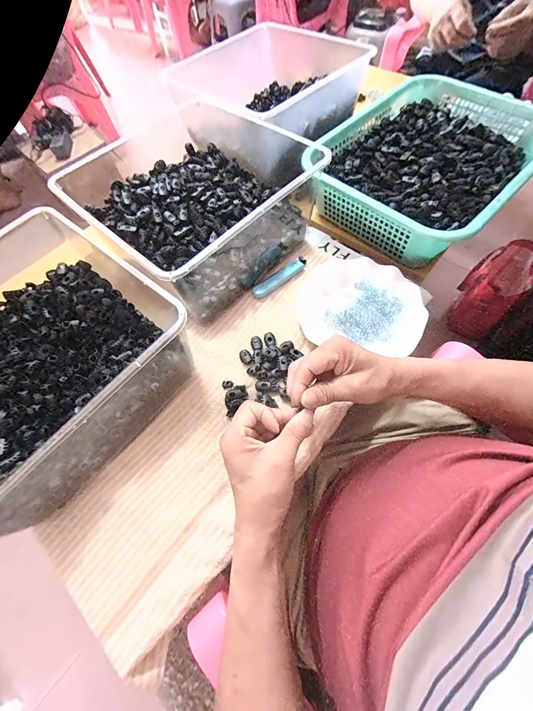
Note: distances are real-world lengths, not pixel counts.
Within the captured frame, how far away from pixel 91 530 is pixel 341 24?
248.7cm

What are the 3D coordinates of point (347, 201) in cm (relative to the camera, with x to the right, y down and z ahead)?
(13.0, -24.8, 46.3)

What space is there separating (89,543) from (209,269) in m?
0.38

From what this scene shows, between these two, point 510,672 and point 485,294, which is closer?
point 510,672

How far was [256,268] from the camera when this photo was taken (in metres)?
0.45

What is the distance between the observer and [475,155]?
48.9 centimetres

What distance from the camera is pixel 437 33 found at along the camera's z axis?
69.4cm

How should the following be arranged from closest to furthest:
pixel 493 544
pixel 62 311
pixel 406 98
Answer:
pixel 493 544
pixel 62 311
pixel 406 98

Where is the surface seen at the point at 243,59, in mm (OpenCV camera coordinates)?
(-51, -662, 642)

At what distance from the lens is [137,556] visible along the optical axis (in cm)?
32.5

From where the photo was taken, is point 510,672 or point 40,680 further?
point 40,680

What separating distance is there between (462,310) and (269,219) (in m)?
0.74

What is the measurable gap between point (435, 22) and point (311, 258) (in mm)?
735

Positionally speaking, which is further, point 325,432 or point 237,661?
point 325,432

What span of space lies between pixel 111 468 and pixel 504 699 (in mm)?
397

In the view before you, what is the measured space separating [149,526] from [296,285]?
1.286 feet

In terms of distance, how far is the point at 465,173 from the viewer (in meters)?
0.47

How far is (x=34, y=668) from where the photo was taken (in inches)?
28.41

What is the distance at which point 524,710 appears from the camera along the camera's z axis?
148mm

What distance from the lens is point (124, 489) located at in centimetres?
36.0

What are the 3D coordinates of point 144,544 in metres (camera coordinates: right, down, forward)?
(-0.140, 0.217, 0.330)

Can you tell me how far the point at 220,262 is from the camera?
0.44 meters

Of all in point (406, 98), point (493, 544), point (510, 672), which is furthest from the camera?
point (406, 98)
